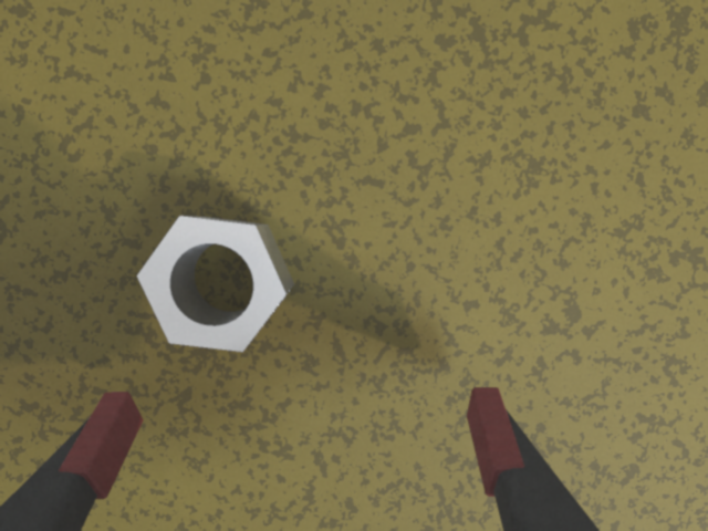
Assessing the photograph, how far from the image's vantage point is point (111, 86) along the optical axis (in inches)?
4.60

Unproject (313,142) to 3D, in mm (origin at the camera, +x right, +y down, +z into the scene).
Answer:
(-11, -35, 119)

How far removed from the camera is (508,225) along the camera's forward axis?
0.122 m

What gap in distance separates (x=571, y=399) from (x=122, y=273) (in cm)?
13.7

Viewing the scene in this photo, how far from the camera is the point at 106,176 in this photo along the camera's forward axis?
0.119 m

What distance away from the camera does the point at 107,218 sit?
121 millimetres

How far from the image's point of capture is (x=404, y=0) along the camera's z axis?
0.115m

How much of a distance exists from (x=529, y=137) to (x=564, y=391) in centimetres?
7.5

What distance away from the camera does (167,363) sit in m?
0.125

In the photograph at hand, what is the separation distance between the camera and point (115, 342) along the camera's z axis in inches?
4.90

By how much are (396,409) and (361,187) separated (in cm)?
6.7

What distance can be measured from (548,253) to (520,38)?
6.0cm

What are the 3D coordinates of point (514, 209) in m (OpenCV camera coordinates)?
(0.046, -0.016, 0.122)

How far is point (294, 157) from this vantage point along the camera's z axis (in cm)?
11.9
